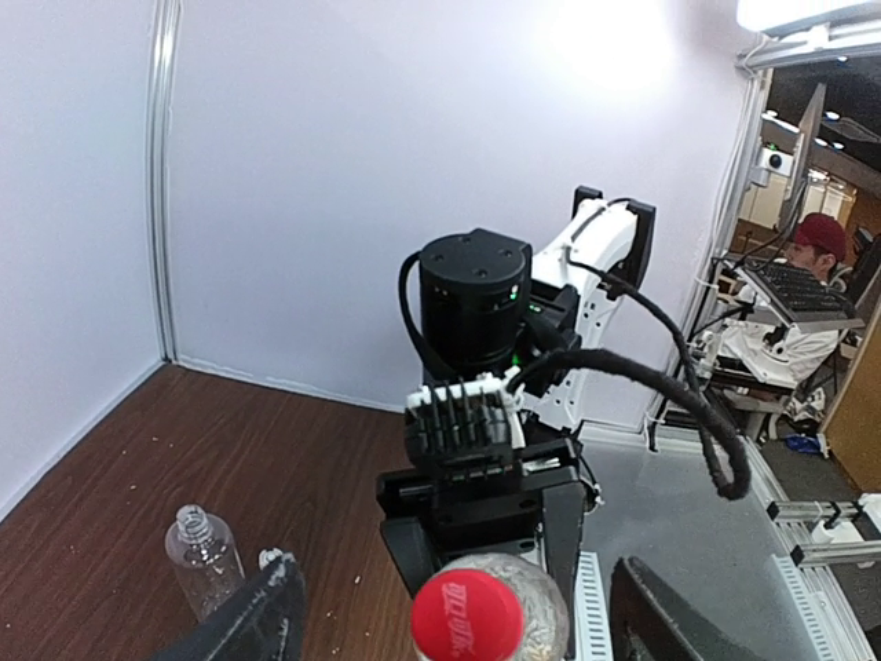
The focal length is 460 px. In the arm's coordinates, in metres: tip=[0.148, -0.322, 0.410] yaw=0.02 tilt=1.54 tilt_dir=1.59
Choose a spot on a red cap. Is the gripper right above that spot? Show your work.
Red cap: at (465, 618)
Where the gripper would land: (444, 637)
Offset right in the picture ≈ 0.005 m
Offset up in the picture ≈ 0.004 m
Picture right, in the arm's axes = (cos(yaw), sin(yaw)) = (cos(0.02), sin(0.02)) = (1.000, 0.020)
Picture up, in the arm's axes = (-sin(yaw), cos(yaw)) = (-0.020, 1.000)
Move = offset right × picture right + offset up × picture up = 0.005 × (1.000, 0.020) + 0.004 × (-0.020, 1.000) = (0.005, 0.004) m
New position = tip + move = (0.148, -0.322) + (0.005, 0.004) = (0.153, -0.318) m
Distance to move = √(0.005² + 0.004²) = 0.006 m
Lined up (within 0.02 m)? 0.006 < 0.02, so yes
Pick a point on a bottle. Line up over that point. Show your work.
Bottle: at (200, 544)
Where the gripper would land: (444, 637)
Offset right in the picture ≈ -0.198 m
Offset up in the picture ≈ 0.168 m
Picture right, in the arm's axes = (cos(yaw), sin(yaw)) = (cos(0.02), sin(0.02)) = (1.000, 0.020)
Picture up, in the arm's axes = (-sin(yaw), cos(yaw)) = (-0.020, 1.000)
Move = offset right × picture right + offset up × picture up = -0.198 × (1.000, 0.020) + 0.168 × (-0.020, 1.000) = (-0.201, 0.164) m
New position = tip + move = (0.148, -0.322) + (-0.201, 0.164) = (-0.053, -0.158) m
Distance to move = √((-0.201)² + 0.164²) = 0.259 m
Lined up before the move (within 0.02 m)? 0.259 ≥ 0.02, so no
